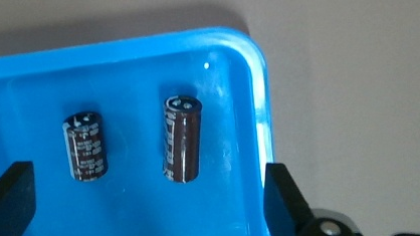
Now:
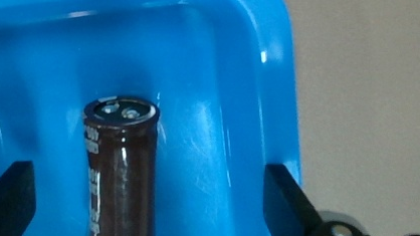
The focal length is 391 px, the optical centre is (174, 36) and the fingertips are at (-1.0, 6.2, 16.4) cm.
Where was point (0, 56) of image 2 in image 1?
[115, 79]
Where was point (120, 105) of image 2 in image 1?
[181, 101]
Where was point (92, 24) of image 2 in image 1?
[164, 61]
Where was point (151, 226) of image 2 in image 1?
[197, 161]
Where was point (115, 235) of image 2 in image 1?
[180, 165]
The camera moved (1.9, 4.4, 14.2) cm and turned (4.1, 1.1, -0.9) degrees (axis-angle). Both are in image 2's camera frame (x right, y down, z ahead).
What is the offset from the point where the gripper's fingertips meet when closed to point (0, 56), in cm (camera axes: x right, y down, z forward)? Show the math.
Match in image 1: (115, 79)
Lens distortion: small
Without the rotation = (115, 79) rotated by (-4.1, -1.1, 0.9) degrees = (106, 107)
Parallax in x = 106 - 0 = 106 px
Pixels from centre = 106 - 174 = -68 px
Depth = (focal length · move right - pixels from centre · move ahead) / parallax = (391 · 1.9 - (-68) · 14.2) / 106 = (742.9 - (-965.6)) / 106 = 1708.5 / 106 = 16.1 cm
Right of the camera = (x - centre x) · depth / focal length = (0 - 174) · 16.1 / 391 = -7.2 cm
Down from the camera = (y - centre y) · depth / focal length = (56 - 36) · 16.1 / 391 = 0.8 cm
From the fingertips = (right, down, depth) - fingertips = (-7.2, 0.8, 16.1) - (-1.0, 6.2, 16.4) = (-6.2, -5.4, -0.3) cm
If I closed now, would that point be between the fingertips? no
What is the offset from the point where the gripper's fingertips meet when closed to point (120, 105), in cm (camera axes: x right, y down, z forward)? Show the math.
Match in image 1: (181, 101)
Lens distortion: small
Without the rotation = (181, 101) rotated by (-4.1, -1.1, 0.9) degrees = (172, 130)
Parallax in x = 172 - 120 = 52 px
Pixels from centre = 172 - 174 = -2 px
Depth = (focal length · move right - pixels from centre · move ahead) / parallax = (391 · 1.9 - (-2) · 14.2) / 52 = (742.9 - (-28.4)) / 52 = 771.3 / 52 = 14.8 cm
Right of the camera = (x - centre x) · depth / focal length = (120 - 174) · 14.8 / 391 = -2.0 cm
Down from the camera = (y - centre y) · depth / focal length = (105 - 36) · 14.8 / 391 = 2.6 cm
From the fingertips = (right, down, depth) - fingertips = (-2.0, 2.6, 14.8) - (-1.0, 6.2, 16.4) = (-1.0, -3.6, -1.6) cm
If I closed now, would that point be between the fingertips? no
